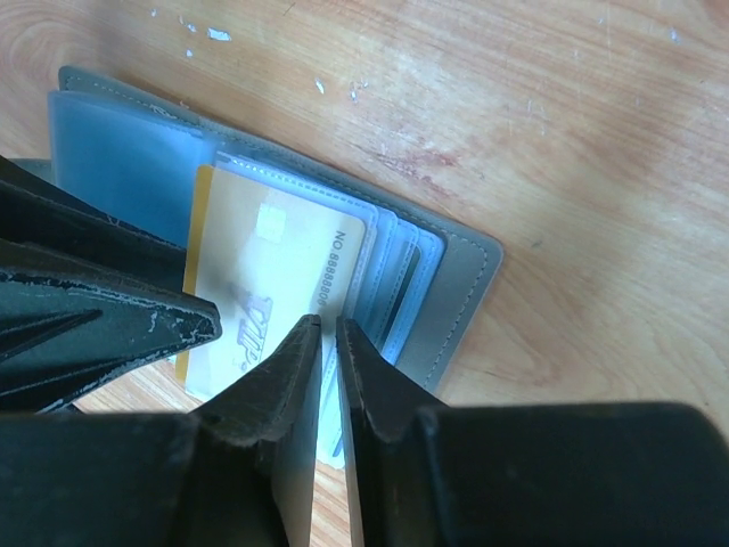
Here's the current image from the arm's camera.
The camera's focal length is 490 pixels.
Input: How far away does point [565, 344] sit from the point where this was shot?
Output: The camera is 13.4 centimeters from point [565, 344].
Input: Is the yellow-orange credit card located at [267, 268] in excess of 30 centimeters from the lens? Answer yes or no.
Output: no
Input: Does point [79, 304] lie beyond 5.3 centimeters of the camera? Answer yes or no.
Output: yes
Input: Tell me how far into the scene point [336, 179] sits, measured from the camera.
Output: 14.5 centimeters, roughly.
